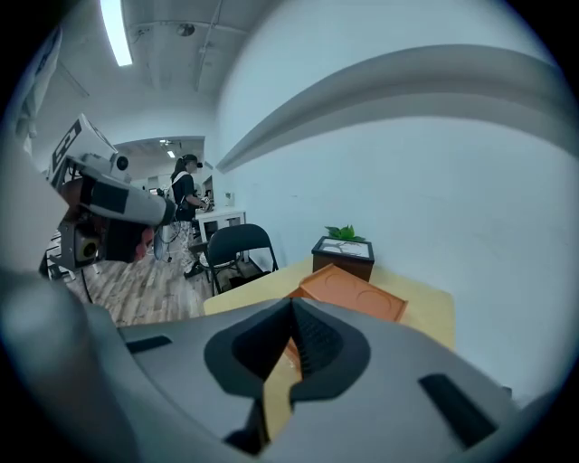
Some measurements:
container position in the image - (354, 296)
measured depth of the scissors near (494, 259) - Scissors not visible.
